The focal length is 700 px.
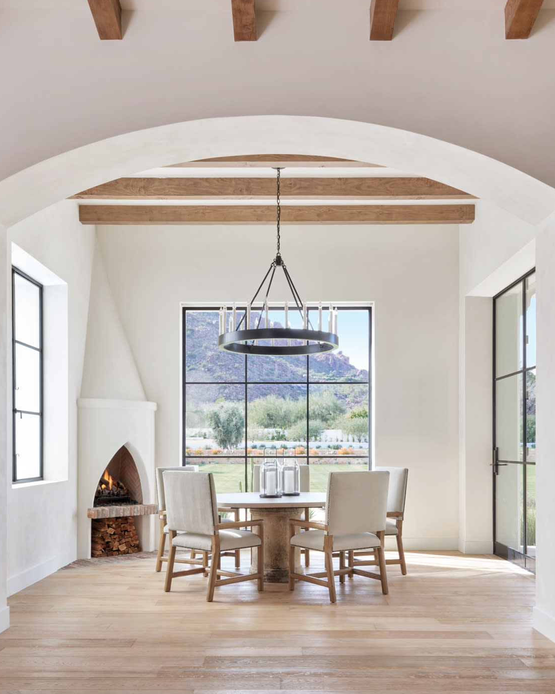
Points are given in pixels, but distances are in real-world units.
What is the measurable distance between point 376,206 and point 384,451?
2.54 meters

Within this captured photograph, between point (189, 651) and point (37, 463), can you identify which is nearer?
point (189, 651)

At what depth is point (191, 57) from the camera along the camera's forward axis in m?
3.81

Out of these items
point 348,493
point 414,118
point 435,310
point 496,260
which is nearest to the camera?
point 414,118

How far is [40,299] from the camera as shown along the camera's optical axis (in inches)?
255

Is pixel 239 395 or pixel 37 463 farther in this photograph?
pixel 239 395

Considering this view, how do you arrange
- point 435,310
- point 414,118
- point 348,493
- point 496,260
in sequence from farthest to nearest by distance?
1. point 435,310
2. point 496,260
3. point 348,493
4. point 414,118

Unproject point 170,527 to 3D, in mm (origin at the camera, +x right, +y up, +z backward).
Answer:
(-824, -1390, -5401)

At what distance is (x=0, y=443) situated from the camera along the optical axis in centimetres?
414

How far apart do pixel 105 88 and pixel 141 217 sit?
3221 millimetres

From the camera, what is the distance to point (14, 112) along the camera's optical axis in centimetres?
381

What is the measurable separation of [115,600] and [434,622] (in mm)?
2211

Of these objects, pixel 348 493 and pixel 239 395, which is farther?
pixel 239 395

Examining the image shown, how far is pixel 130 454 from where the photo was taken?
7.16 meters

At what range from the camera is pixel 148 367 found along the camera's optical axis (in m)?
7.50

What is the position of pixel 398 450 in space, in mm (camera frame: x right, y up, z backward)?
(1272, -1093, -7430)

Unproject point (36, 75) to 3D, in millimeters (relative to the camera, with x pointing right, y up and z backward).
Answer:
(-1319, 1485, -3825)

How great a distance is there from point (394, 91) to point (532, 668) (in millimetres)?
3063

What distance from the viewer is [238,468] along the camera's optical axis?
25.4 feet

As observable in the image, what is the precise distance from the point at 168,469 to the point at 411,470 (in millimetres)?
2633

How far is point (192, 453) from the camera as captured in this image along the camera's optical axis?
7767 millimetres

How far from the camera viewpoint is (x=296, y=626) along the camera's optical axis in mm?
4279

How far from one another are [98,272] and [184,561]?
11.0ft
